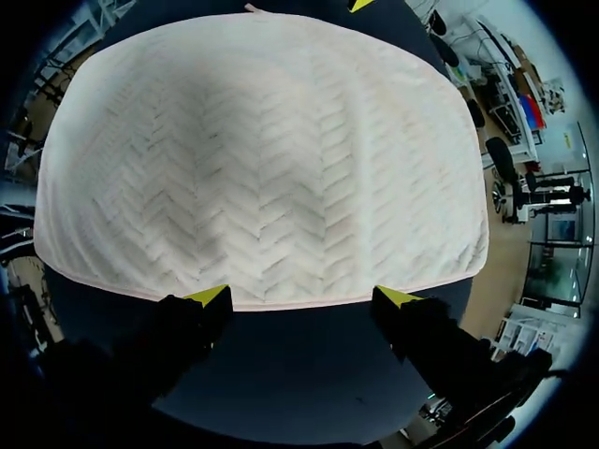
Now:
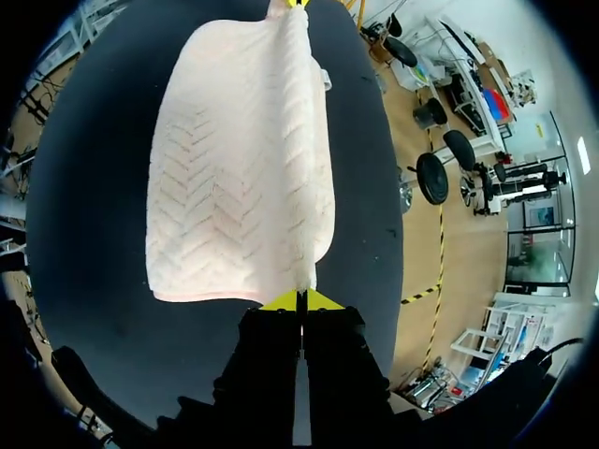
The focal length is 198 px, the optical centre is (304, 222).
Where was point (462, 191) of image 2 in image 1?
[494, 196]
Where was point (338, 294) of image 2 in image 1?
hidden
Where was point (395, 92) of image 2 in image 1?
hidden
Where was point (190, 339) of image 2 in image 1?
[275, 369]
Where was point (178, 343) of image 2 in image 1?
[258, 375]
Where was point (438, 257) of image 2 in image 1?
hidden
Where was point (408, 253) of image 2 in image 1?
hidden
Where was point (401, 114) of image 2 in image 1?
hidden
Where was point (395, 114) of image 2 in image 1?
hidden
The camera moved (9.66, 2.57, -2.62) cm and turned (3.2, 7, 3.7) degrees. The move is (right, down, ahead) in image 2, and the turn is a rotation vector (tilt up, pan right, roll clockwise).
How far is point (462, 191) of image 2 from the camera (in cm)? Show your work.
In image 1: (494, 196)
Lens distortion: too large to triangulate
Depth by eye ≈ 164.9 cm
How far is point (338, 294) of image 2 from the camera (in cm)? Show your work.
In image 1: hidden, so can't triangulate
Depth by eye ≈ 23.9 cm
